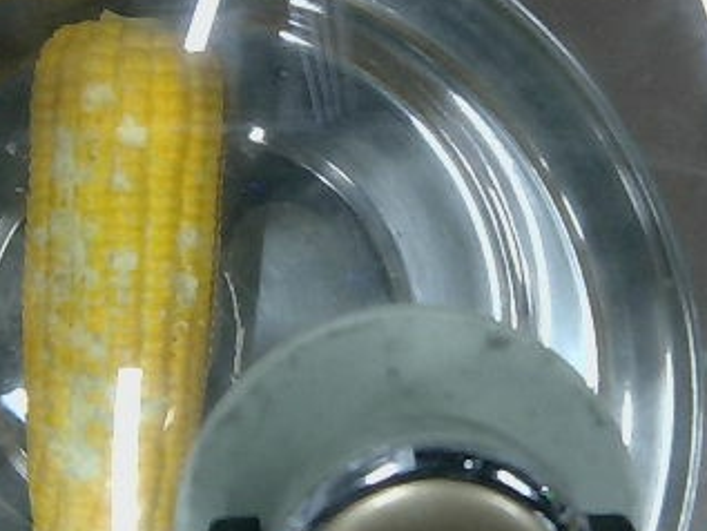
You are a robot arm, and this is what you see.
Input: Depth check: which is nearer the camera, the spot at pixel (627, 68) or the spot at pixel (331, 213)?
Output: the spot at pixel (331, 213)
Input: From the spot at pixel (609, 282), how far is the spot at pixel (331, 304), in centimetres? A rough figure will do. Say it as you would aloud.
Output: eight centimetres
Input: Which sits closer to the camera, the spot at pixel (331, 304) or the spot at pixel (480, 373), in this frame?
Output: the spot at pixel (480, 373)
